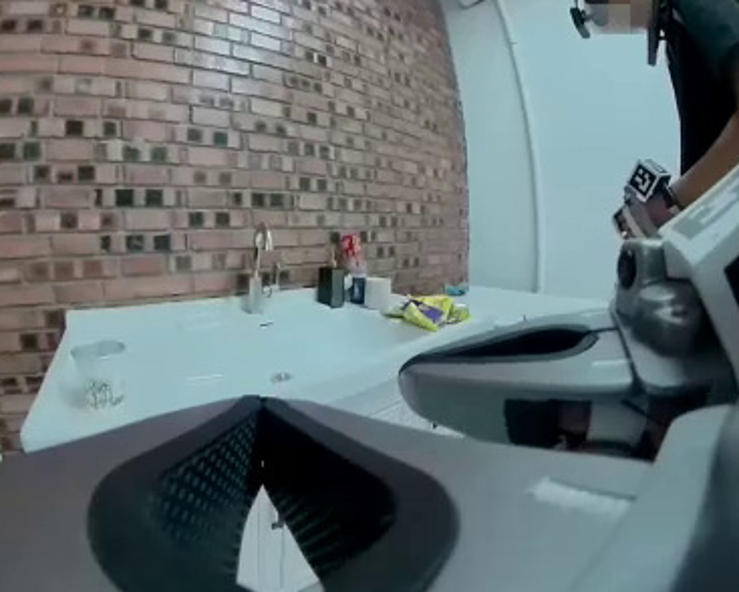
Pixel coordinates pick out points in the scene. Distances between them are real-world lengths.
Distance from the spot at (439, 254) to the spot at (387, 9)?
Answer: Roughly 1247 mm.
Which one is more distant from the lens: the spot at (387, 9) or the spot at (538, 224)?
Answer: The spot at (538, 224).
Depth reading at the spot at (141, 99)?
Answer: Roughly 521 mm.
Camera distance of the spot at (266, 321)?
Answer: Roughly 794 mm.
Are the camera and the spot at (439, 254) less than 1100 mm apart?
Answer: Nope.
